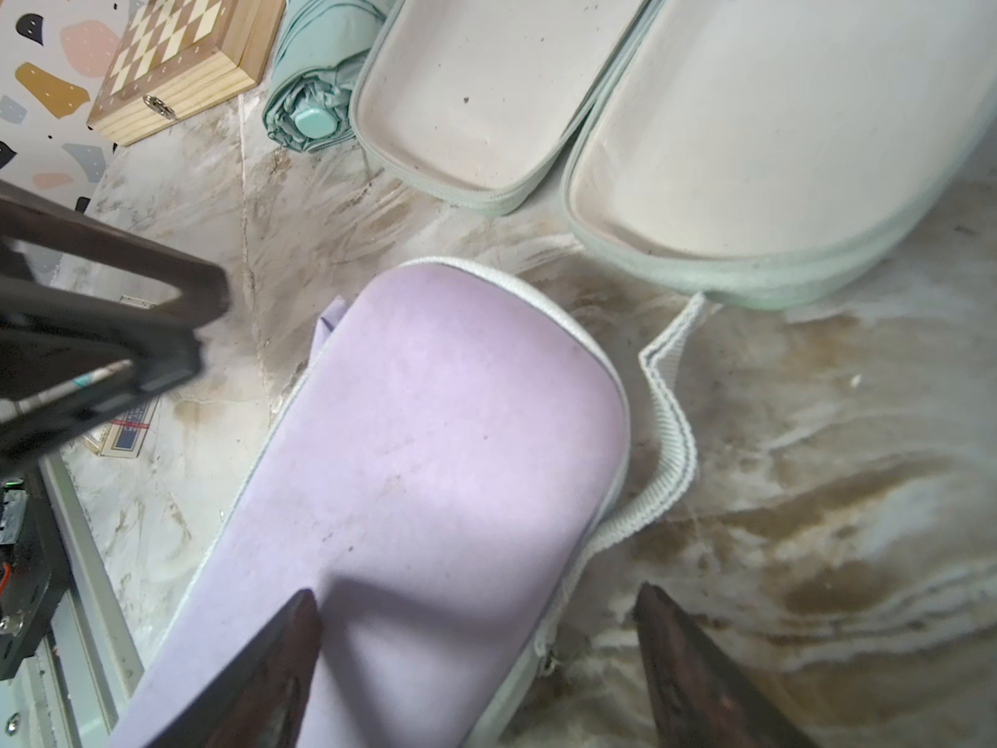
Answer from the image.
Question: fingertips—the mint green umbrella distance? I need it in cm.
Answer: 23.3

